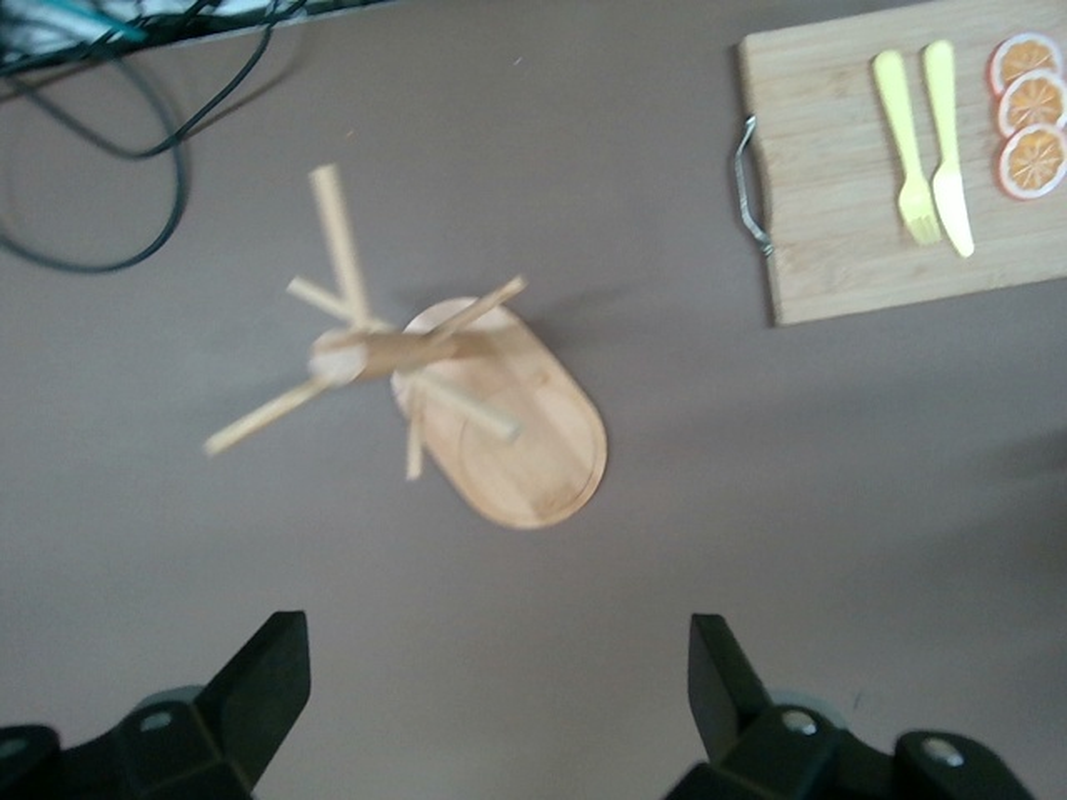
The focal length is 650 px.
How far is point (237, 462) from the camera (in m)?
0.582
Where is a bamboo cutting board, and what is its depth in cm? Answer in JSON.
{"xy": [846, 257], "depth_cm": 54.0}
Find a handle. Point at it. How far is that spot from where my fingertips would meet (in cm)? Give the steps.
Where the fingertips would meet: at (498, 651), depth ≈ 16.4 cm
Handle: at (891, 79), depth ≈ 51.7 cm
Ahead = object depth - fingertip depth = 51.7 - 16.4 = 35.3 cm
Right of the fingertips ≈ 29.5 cm
Down from the fingertips ≈ -32.7 cm
Total distance = √(ahead² + right² + down²) = √(35.3² + 29.5² + (-32.7)²) = 56.4 cm
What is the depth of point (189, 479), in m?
0.584
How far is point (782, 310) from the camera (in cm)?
54.6
